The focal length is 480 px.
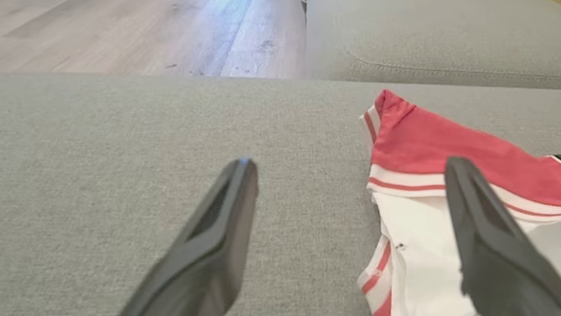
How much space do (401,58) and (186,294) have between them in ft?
2.024

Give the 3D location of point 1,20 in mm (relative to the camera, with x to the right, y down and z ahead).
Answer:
(-969, -482, 1759)

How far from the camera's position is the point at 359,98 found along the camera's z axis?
1.390ft

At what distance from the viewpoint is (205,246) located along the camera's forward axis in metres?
0.081

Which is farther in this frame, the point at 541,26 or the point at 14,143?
the point at 541,26

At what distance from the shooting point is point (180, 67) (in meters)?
1.463

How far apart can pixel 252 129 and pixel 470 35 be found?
0.472 m

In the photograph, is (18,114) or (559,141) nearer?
(559,141)

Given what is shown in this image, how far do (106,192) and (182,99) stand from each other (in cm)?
13.9

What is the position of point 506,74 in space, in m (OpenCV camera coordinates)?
(0.314, -0.117, 0.624)

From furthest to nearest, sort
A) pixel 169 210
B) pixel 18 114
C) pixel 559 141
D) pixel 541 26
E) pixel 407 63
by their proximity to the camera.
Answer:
1. pixel 541 26
2. pixel 407 63
3. pixel 18 114
4. pixel 559 141
5. pixel 169 210

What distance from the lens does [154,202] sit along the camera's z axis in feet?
0.957

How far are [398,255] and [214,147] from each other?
16.4 cm

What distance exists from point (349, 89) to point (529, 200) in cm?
21.8

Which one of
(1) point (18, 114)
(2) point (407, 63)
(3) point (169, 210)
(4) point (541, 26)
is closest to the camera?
(3) point (169, 210)

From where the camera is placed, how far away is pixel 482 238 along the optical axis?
78mm

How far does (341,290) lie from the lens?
9.23 inches

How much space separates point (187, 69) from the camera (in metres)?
1.451

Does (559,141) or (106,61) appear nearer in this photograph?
(559,141)

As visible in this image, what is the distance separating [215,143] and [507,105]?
27.0cm

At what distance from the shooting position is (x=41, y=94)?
0.430 m

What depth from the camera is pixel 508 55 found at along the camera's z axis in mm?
646

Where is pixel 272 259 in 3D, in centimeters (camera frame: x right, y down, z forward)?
(-0.3, 5.2, 25.2)
